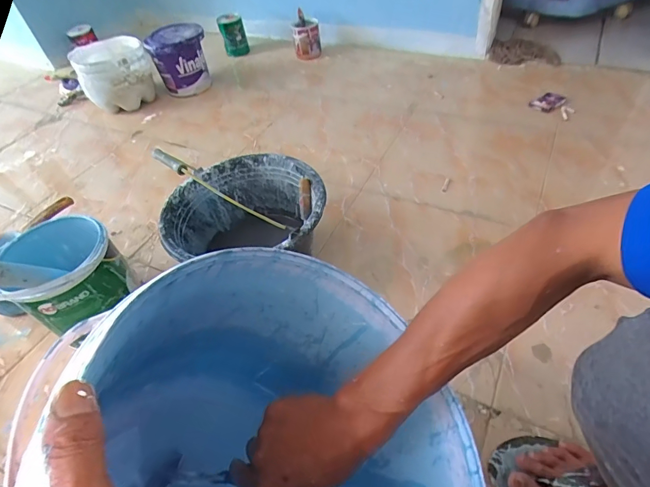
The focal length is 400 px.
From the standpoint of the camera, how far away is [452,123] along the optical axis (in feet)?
3.678

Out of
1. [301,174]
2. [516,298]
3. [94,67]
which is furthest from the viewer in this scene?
[94,67]

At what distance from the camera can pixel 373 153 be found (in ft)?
3.513

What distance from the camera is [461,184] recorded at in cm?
98.0

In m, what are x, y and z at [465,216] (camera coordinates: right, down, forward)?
(0.326, -0.063, 0.901)

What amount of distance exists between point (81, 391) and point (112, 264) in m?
0.586

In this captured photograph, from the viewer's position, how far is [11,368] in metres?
0.769

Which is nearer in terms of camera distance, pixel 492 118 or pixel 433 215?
pixel 433 215

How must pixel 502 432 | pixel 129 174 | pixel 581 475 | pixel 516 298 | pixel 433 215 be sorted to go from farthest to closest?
pixel 129 174 > pixel 433 215 > pixel 502 432 > pixel 581 475 > pixel 516 298

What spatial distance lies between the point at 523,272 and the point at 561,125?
107.6cm

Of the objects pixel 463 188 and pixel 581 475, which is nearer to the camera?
pixel 581 475

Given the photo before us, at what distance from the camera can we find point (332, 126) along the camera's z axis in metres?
1.190

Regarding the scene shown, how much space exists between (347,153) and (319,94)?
0.379 meters

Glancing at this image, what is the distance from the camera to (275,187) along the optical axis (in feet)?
2.820

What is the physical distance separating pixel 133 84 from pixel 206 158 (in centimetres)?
43.4

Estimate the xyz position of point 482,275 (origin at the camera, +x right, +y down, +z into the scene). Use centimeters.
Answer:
(12.7, 2.6, 31.4)

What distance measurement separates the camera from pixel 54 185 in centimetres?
117.4

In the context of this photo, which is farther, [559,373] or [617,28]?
[617,28]

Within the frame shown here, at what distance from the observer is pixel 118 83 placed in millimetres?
1315

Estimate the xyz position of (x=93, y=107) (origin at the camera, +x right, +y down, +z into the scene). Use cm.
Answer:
(-84.5, -50.0, 147.2)

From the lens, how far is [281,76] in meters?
1.478

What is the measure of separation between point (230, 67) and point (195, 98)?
0.325 meters

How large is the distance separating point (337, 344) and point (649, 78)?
1.730 m
